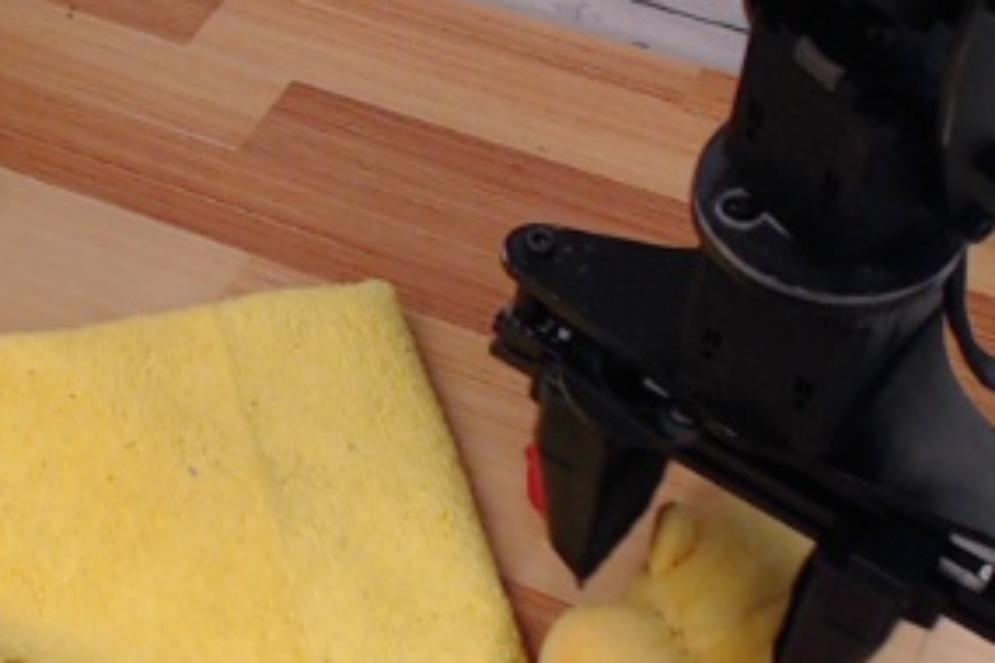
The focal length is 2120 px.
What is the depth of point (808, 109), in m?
0.29
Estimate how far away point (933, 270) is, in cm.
30.2
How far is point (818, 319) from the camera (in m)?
0.31
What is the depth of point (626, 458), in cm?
38.4
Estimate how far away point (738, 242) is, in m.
0.31
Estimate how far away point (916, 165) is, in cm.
28.7
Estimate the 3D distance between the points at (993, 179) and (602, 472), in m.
0.10
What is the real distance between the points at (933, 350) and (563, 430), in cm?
6.3
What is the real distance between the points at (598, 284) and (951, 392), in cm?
5.9
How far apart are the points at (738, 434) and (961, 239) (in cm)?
5.2
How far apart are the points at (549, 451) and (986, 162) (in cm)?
11.6
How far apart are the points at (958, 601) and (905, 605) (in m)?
0.009
